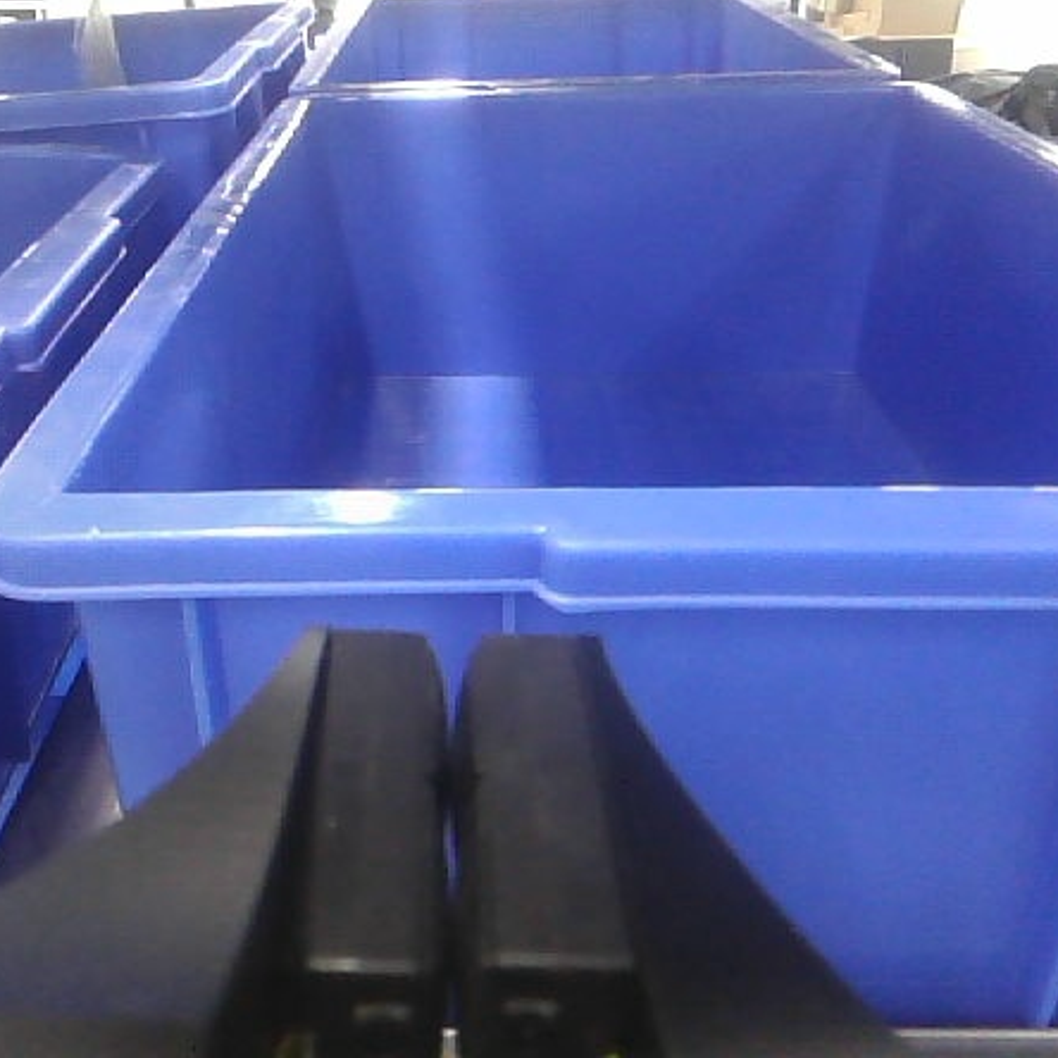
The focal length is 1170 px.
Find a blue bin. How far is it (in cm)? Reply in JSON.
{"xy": [711, 32], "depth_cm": 107.5}
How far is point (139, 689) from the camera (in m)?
0.271
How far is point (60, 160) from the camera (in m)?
0.556
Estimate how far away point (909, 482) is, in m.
0.583
